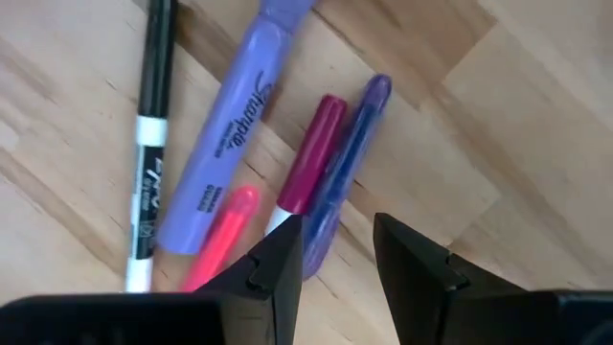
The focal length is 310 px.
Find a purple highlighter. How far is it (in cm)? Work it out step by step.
Location: (247, 85)
Opposite edges: (211, 112), (252, 130)
Size in the image = √((252 - 211)² + (130 - 112)²) = 45 px
True size ≈ 1.6 cm
Distance from the camera = focal length · true size / size in the image = 310 · 1.6 / 45 = 11.0 cm
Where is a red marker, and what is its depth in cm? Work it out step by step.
Location: (239, 210)
Opposite edges: (211, 234), (232, 247)
Size in the image = √((232 - 211)² + (247 - 234)²) = 25 px
True size ≈ 1.0 cm
Distance from the camera = focal length · true size / size in the image = 310 · 1.0 / 25 = 12.4 cm
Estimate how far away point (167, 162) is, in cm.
13.1
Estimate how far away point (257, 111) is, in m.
0.115
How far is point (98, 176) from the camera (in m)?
0.135
